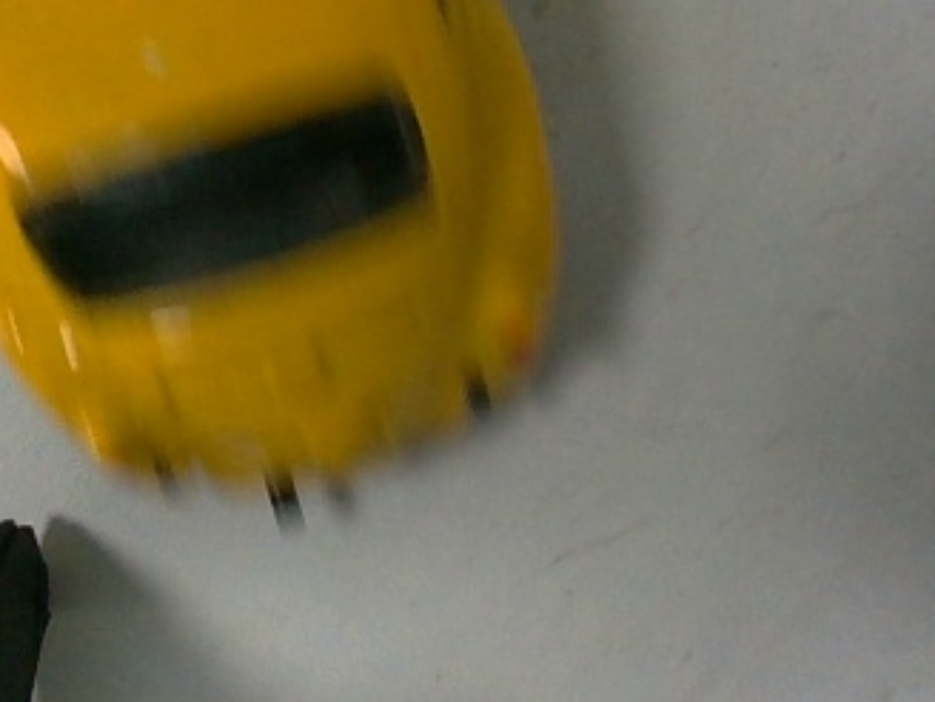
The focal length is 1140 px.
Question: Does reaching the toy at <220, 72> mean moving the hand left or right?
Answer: left

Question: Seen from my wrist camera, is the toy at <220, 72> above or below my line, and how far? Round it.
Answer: up by 4 cm

